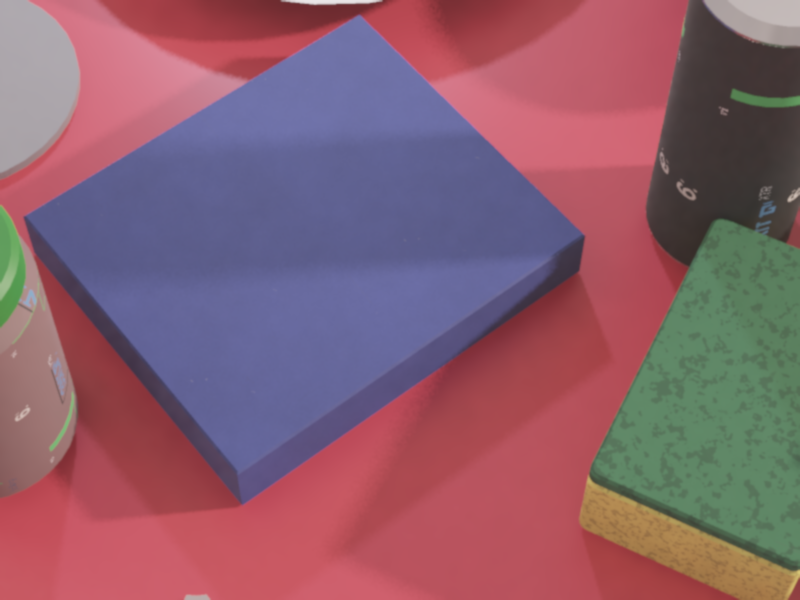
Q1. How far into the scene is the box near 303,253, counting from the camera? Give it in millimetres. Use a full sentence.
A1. The camera's distance to the box near 303,253 comes out to 614 mm.

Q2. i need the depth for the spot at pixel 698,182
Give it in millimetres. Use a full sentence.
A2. The camera sees the spot at pixel 698,182 at a depth of 595 mm.

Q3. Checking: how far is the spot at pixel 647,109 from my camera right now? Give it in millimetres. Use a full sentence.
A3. Judging by eye, the spot at pixel 647,109 is 678 mm from the camera.

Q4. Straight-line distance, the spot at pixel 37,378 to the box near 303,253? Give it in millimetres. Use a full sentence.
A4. The direct distance between the spot at pixel 37,378 and the box near 303,253 works out to 110 mm.

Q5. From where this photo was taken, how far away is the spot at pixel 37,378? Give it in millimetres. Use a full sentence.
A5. Judging by eye, the spot at pixel 37,378 is 548 mm from the camera.

